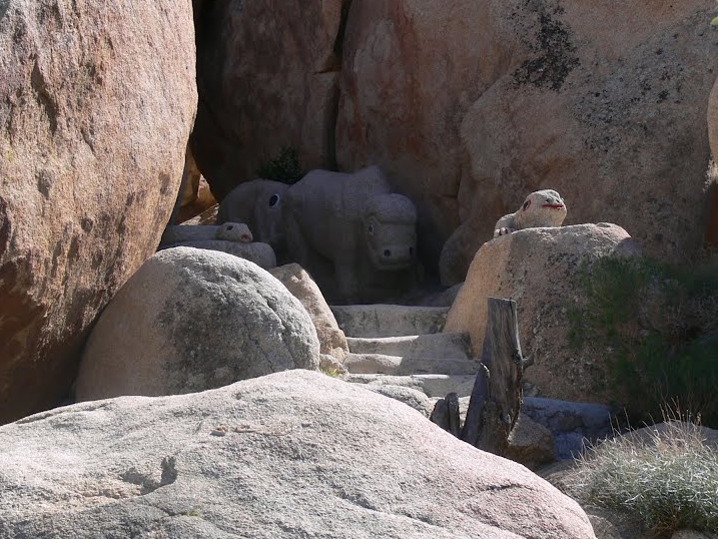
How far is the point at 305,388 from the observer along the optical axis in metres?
3.86

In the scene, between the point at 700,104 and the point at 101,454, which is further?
the point at 700,104

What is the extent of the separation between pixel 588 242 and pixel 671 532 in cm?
351

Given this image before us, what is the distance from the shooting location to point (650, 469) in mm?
5213

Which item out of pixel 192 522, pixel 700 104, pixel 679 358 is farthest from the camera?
pixel 700 104

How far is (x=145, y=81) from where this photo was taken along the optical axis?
23.9 ft

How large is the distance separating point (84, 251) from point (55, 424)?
2719 millimetres

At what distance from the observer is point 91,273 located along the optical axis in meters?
6.74

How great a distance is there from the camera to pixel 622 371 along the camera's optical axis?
7265mm

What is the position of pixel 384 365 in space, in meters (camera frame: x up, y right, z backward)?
(-0.73, 0.19, -8.79)

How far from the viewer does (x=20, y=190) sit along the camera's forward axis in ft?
19.5

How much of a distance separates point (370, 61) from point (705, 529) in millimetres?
9315

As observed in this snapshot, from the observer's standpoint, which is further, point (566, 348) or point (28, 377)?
point (566, 348)

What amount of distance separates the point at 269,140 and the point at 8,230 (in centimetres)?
902

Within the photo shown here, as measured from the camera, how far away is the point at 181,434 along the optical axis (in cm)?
365

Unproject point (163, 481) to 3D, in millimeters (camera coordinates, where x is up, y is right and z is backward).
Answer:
(-616, -567, -3395)

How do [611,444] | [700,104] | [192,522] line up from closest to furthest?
[192,522] < [611,444] < [700,104]

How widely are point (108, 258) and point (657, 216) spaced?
570 cm

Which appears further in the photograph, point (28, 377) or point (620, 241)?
point (620, 241)

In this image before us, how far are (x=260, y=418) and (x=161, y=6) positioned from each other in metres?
4.78

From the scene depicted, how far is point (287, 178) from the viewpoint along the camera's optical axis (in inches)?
556

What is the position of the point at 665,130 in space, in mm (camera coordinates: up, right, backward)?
(1326, 2929, -10875)

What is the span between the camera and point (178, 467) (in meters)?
3.42
